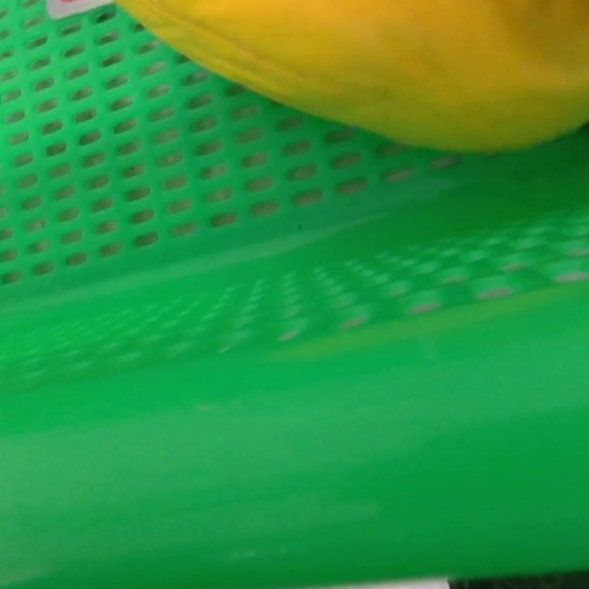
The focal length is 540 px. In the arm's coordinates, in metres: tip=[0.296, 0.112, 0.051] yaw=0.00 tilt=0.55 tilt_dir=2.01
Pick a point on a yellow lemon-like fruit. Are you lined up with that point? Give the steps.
Yellow lemon-like fruit: at (446, 44)
Spot straight below the gripper: (369, 416)
Offset right in the picture: about 0.022 m
Offset up in the picture: about 0.072 m
Picture right, in the arm's axes = (cos(yaw), sin(yaw)) = (cos(0.00), sin(0.00)) = (1.000, 0.000)
Picture up, in the arm's axes = (-sin(yaw), cos(yaw)) = (0.000, 1.000)
Move = offset right * picture right + offset up * picture up = 0.022 * (1.000, 0.000) + 0.072 * (0.000, 1.000) = (0.022, 0.072) m
Goal = tip + move = (0.296, 0.112) + (0.022, 0.072) = (0.318, 0.184) m
Distance to move = sqrt(0.022^2 + 0.072^2) = 0.075 m
Lined up (within 0.02 m)? 0.075 >= 0.02, so no
